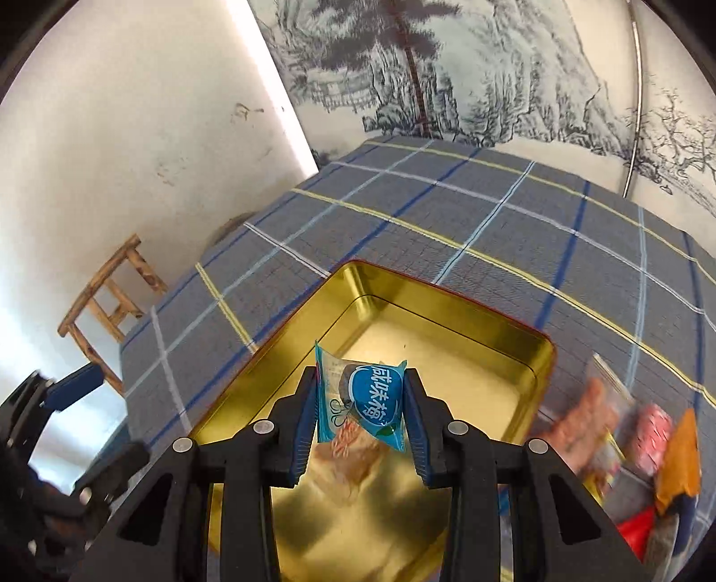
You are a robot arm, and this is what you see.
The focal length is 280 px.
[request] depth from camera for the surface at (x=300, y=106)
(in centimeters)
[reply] around 73.6 centimeters
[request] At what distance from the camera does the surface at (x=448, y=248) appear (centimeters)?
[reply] around 27.7 centimeters
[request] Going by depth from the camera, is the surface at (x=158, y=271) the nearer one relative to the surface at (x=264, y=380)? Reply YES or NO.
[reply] NO
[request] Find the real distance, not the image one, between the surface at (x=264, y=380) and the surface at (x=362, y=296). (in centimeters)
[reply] around 11.4 centimeters
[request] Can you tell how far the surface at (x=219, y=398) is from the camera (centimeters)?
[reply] around 17.5 centimeters
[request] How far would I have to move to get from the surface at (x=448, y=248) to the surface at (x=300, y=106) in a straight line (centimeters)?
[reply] around 81.2 centimeters
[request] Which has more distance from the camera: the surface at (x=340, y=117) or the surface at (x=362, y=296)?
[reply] the surface at (x=340, y=117)
